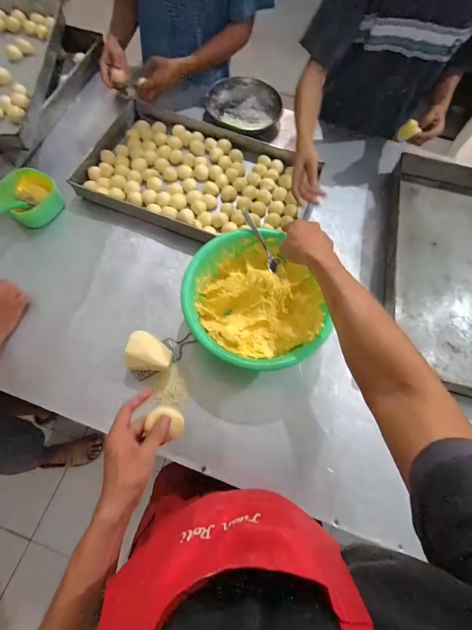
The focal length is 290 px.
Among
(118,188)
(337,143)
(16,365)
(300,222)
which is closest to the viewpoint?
(300,222)

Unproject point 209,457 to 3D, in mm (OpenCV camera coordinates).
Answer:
(-54, 287, 581)

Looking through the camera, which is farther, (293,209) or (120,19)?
(120,19)

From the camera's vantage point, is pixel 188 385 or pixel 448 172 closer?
pixel 188 385

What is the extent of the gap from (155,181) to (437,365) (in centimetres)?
86.3

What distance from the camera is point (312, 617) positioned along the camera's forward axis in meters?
0.20

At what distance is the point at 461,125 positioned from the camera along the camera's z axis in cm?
182.7

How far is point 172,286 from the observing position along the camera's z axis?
0.74 meters

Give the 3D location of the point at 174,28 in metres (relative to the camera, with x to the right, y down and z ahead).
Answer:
(-0.200, -0.925, 0.930)

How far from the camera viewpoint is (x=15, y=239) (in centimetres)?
71.0

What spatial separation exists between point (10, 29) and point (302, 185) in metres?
1.14

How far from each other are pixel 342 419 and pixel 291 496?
18.8cm

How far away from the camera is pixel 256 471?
1.846ft

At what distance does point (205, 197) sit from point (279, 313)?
38.7 centimetres

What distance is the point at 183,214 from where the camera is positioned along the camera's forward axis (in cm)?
76.9

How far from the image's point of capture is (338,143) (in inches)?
34.41

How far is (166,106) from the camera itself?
91.9 centimetres

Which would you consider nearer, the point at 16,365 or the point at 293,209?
the point at 16,365

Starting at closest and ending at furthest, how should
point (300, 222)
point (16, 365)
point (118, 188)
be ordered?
point (300, 222) < point (16, 365) < point (118, 188)

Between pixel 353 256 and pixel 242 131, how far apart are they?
55.0 cm

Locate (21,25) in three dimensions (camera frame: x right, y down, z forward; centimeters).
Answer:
(-71.4, -96.3, 96.0)

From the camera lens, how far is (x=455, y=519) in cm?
23.5

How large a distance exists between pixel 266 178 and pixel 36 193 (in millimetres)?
619
